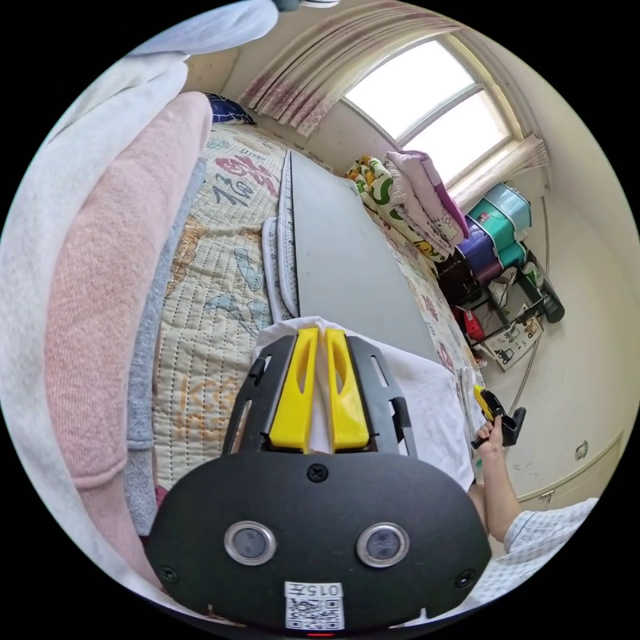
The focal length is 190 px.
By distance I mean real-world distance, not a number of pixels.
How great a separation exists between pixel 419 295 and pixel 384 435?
2.469ft

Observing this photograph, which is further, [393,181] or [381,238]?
[393,181]

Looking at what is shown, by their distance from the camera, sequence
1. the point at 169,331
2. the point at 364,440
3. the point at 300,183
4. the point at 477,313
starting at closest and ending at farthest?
the point at 364,440 < the point at 169,331 < the point at 300,183 < the point at 477,313

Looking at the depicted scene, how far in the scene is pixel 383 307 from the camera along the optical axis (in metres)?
0.364

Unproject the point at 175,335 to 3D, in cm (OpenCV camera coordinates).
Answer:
(-13.2, 0.8, 13.8)

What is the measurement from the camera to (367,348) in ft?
0.331

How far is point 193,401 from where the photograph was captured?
0.128 m

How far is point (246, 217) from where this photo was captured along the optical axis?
0.283 m

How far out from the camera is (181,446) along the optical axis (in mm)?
107

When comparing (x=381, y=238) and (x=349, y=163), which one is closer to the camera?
(x=381, y=238)

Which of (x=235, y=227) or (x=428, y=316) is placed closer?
(x=235, y=227)

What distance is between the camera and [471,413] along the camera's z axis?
0.498 m

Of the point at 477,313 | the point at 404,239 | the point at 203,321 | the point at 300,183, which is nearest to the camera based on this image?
the point at 203,321

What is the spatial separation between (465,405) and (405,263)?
667mm

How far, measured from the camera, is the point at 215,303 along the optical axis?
18.4cm

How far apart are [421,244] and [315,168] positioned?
2.926ft

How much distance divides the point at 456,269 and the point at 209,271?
1.973 m

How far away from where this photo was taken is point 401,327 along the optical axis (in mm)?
379

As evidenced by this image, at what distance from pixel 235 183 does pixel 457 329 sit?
1.334 metres

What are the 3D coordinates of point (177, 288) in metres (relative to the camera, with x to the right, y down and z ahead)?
(-0.155, -0.041, 0.164)

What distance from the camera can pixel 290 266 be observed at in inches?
10.31

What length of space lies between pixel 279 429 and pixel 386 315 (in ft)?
1.081

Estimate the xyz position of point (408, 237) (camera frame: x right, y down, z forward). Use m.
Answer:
(0.606, -0.621, 1.134)
